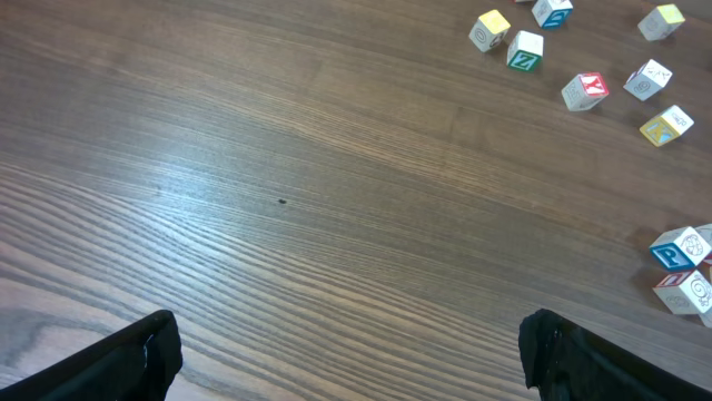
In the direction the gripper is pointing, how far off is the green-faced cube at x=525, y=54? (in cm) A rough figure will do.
38 centimetres
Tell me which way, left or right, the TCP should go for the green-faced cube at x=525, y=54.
right
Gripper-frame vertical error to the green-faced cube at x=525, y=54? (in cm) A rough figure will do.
up by 4 centimetres
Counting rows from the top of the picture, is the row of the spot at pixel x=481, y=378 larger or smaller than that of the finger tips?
larger
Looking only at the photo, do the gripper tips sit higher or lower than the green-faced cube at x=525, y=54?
lower
